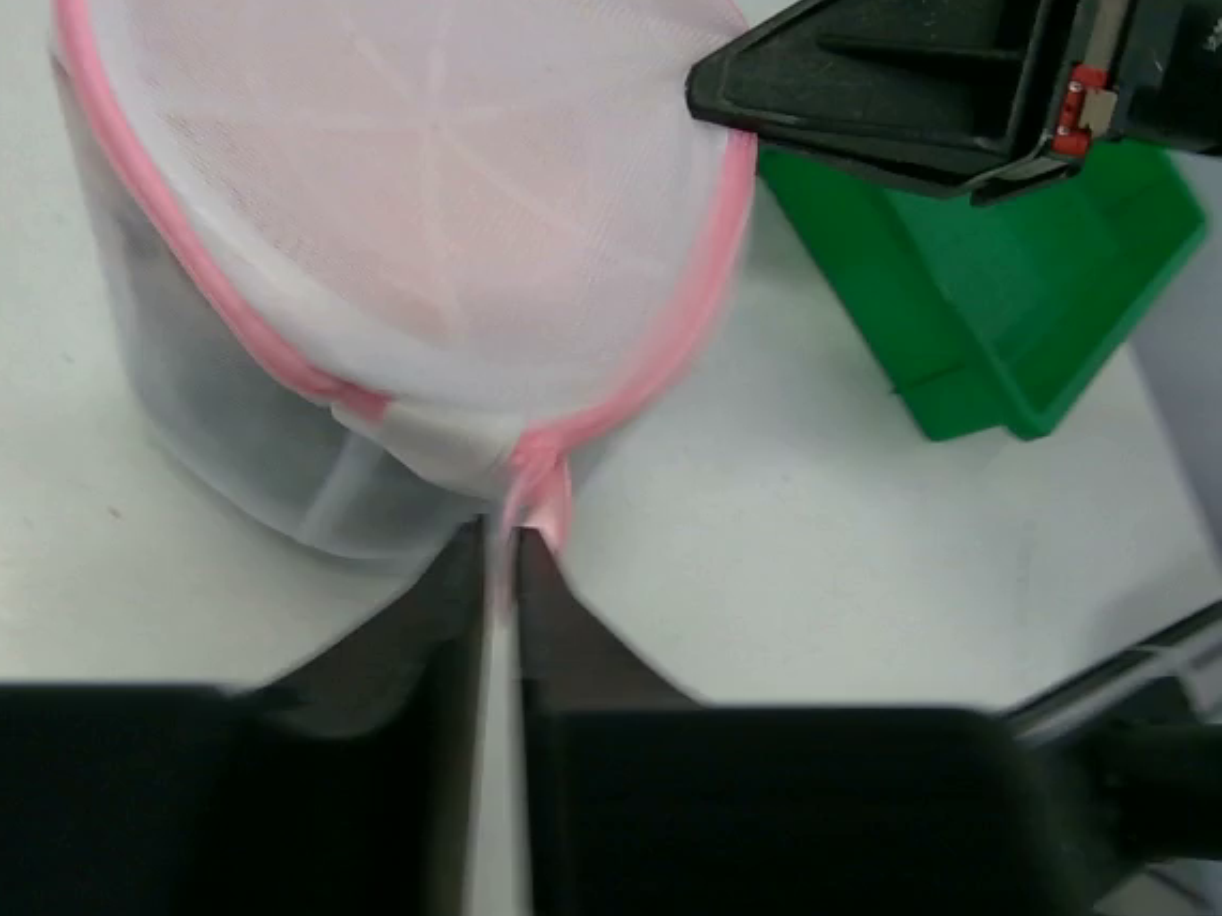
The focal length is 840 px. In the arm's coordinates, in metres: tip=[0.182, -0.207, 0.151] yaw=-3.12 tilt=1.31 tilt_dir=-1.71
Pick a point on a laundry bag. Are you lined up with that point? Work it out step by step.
Laundry bag: pixel (420, 217)
Going straight down, the gripper lands at: (282, 642)
Offset right in the image ≈ -0.020 m, after correcting for the viewing angle (in raw pixels, the point is right of the landing spot)
Offset up in the image ≈ 0.062 m
Image right, in the arm's axes = (cos(yaw), sin(yaw)) = (cos(-3.12), sin(-3.12)) = (-1.000, -0.022)
Image up, in the arm's axes = (-sin(yaw), cos(yaw)) = (0.022, -1.000)
Move = offset right · image right + offset up · image up = -0.020 · (-1.000, -0.022) + 0.062 · (0.022, -1.000) = (0.021, -0.062) m
New position = tip + move = (0.182, -0.207) + (0.021, -0.062) = (0.203, -0.269) m
Distance to move = √(0.021² + (-0.062)²) = 0.065 m
Lined up (within 0.02 m)? 0.065 ≥ 0.02, so no
